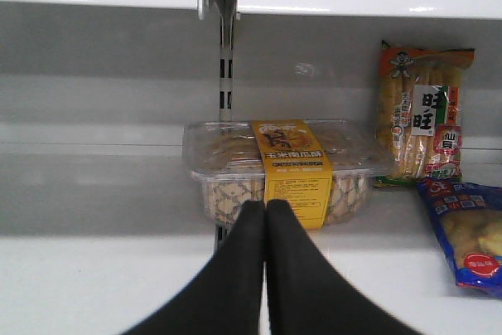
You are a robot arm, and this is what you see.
(1) what's the side-to-side gap from the fingers to the blue snack bag at 481,225
Use metres. A rough figure will do. Answer in a sentence.
Solution: The off-center distance of the blue snack bag at 481,225 from the gripper centerline is 0.23 metres to the right.
